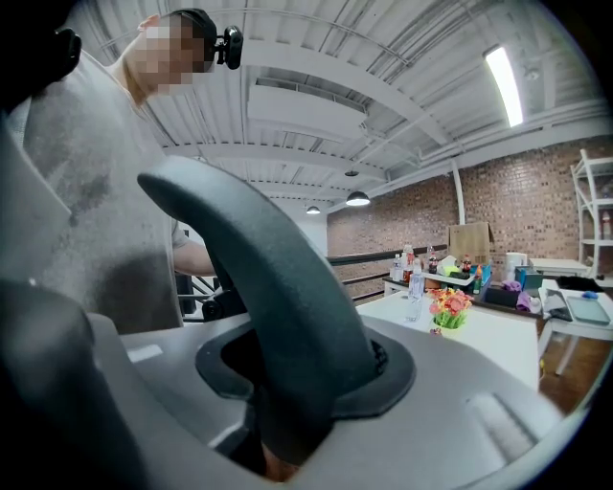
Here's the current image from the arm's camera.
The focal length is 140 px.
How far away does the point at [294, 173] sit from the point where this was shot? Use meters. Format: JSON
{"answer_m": 3.91}
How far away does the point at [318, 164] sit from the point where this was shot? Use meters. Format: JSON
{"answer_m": 2.86}
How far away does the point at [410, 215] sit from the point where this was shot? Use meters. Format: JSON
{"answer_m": 3.05}
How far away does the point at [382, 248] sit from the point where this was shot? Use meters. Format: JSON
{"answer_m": 3.92}
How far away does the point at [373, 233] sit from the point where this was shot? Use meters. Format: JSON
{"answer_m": 4.26}
